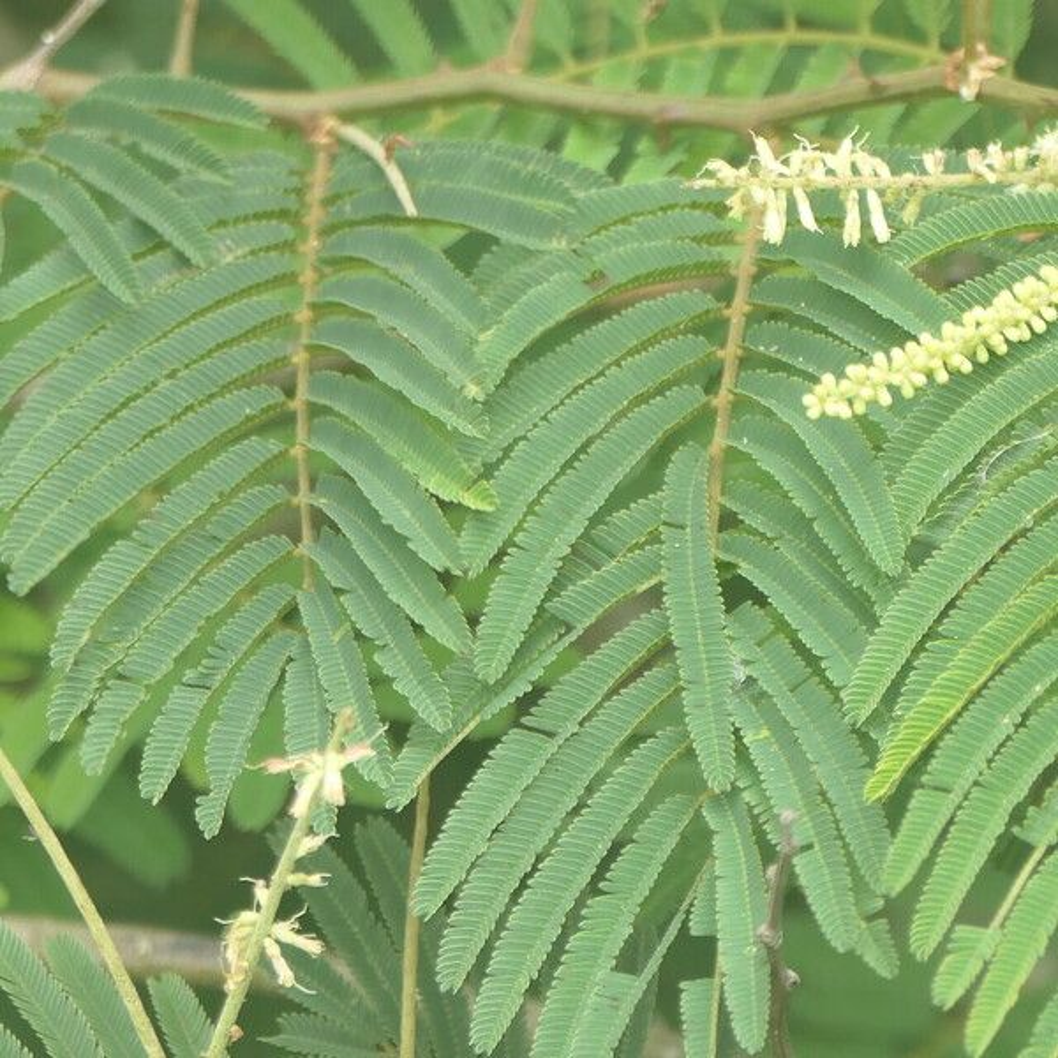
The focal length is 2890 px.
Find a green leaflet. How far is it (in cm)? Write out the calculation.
Pixel: (697, 616)
Edge pixels: (679, 450), (718, 789)
Size in the image = √((718 − 679)² + (789 − 450)²) = 341 px
Real size ≈ 4.8 cm
Depth = focal length × real size ÷ size in the image = 2890 × 4.8 ÷ 341 = 40.7 cm
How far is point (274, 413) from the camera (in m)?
0.445
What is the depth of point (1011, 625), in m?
0.394
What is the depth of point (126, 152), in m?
0.465
